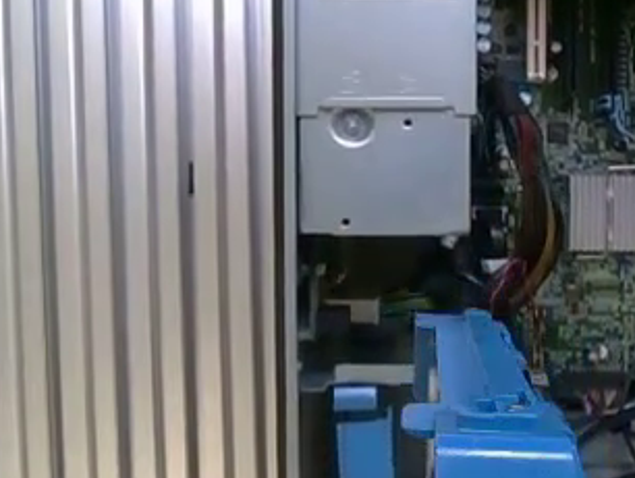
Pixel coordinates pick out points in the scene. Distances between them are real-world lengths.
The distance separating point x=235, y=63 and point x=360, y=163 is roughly 0.21 metres.
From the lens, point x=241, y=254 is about 0.49 metres away.
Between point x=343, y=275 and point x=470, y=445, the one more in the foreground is point x=470, y=445.
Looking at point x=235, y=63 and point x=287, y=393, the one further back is point x=235, y=63.
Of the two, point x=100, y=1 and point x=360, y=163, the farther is point x=100, y=1.
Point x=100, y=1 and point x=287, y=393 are 0.29 metres apart.
